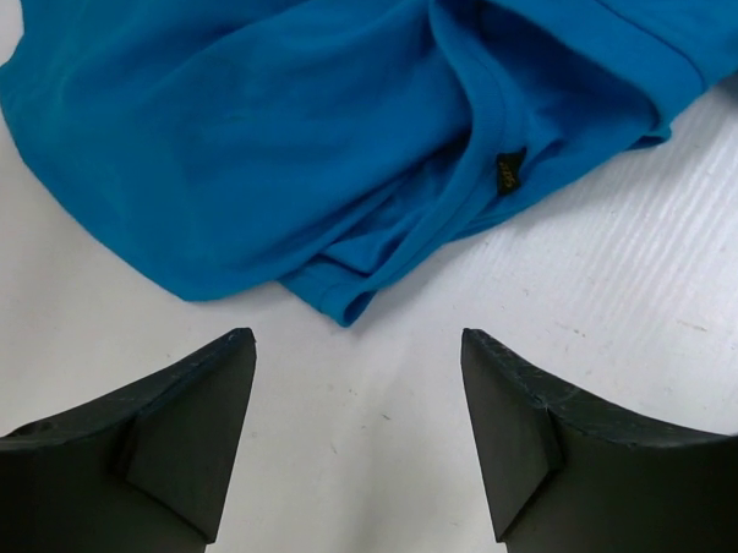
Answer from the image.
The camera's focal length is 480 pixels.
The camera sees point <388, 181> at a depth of 21 centimeters.
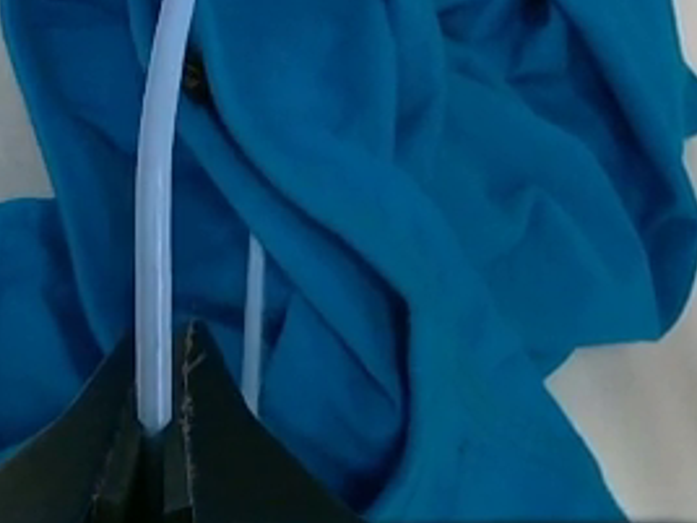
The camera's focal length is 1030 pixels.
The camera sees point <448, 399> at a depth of 25 centimeters.
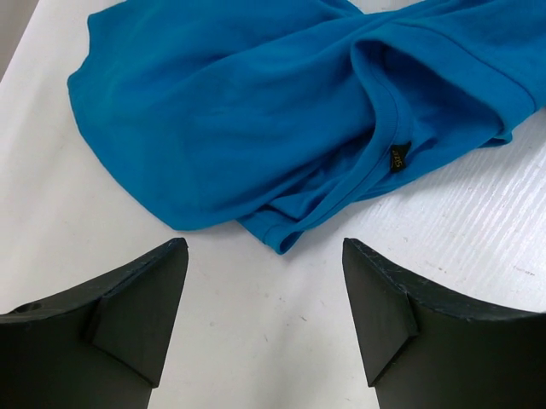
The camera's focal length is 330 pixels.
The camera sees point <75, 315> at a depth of 7 centimeters.
